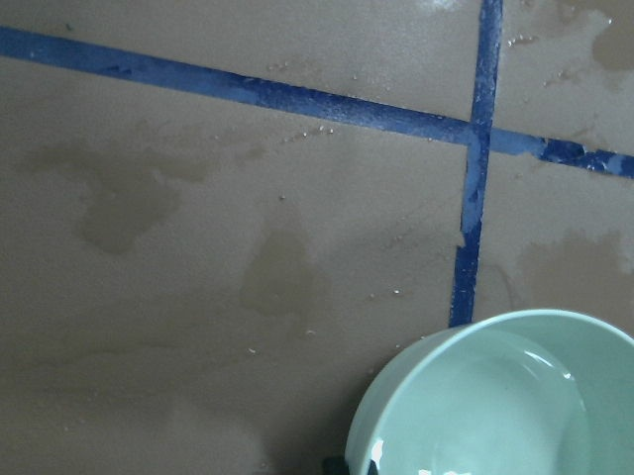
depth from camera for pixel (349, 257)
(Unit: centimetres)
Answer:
About 17.6 centimetres.
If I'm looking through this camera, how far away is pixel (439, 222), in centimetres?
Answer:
About 18.5 centimetres.
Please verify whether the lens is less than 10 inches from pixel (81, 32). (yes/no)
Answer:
Yes.
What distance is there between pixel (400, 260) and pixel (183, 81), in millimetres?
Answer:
About 104 millimetres.
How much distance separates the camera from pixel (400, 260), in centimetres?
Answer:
About 18.1 centimetres.
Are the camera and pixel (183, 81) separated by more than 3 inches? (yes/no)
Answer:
Yes.
